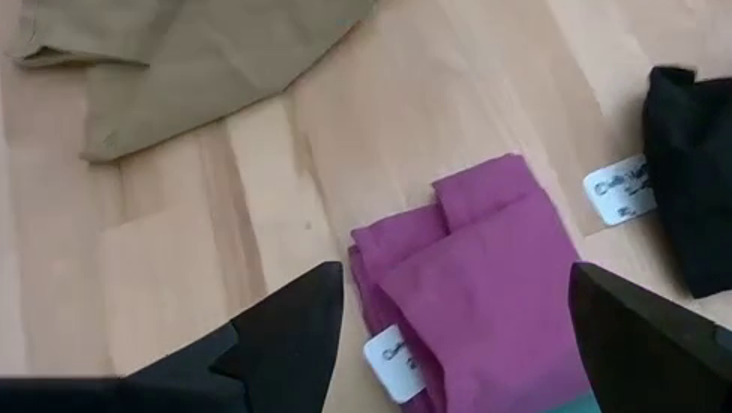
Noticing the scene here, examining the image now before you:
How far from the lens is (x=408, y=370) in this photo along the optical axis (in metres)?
0.242

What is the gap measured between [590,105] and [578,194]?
63 mm

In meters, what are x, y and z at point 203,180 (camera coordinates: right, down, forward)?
(-0.101, -0.016, 0.316)

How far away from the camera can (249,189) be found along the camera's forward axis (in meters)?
0.311

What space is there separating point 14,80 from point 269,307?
1.187ft

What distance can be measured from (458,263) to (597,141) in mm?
135

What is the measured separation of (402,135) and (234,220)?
4.59 inches

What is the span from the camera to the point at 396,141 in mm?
310

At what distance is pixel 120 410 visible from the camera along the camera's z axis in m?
0.039

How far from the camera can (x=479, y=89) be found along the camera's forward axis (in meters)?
0.316

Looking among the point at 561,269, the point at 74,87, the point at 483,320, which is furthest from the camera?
the point at 74,87

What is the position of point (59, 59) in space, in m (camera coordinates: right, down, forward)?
(-0.200, -0.097, 0.335)

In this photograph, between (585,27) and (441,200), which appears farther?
(585,27)

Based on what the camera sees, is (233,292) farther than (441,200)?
Yes

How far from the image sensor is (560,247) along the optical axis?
0.260 meters

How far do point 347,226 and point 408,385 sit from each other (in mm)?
101

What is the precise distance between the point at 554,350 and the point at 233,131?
23.3cm

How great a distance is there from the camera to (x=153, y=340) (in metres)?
0.291

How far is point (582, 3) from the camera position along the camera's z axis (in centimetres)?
32.7

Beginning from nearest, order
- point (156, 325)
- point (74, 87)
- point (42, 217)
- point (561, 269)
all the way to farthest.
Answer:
1. point (561, 269)
2. point (156, 325)
3. point (42, 217)
4. point (74, 87)

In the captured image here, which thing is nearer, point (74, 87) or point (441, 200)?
point (441, 200)

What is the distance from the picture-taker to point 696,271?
253 mm

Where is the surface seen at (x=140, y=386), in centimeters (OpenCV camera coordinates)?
(-1.8, 1.4, 4.1)
